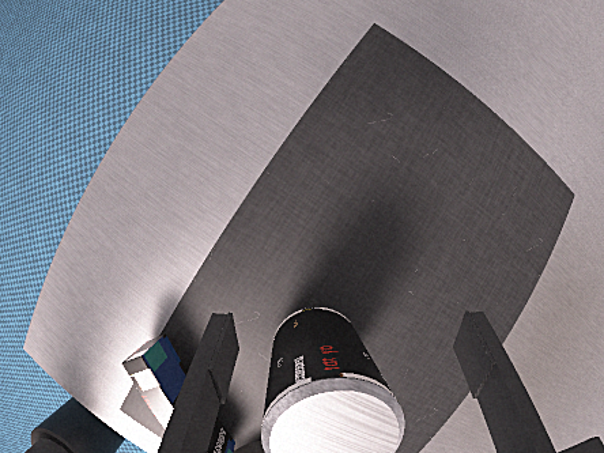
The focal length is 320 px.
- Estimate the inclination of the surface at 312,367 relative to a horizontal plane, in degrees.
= 90
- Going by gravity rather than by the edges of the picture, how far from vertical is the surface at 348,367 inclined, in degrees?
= 0
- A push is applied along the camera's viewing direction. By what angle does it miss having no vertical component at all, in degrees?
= 88
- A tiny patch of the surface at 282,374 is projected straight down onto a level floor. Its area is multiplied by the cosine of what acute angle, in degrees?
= 90
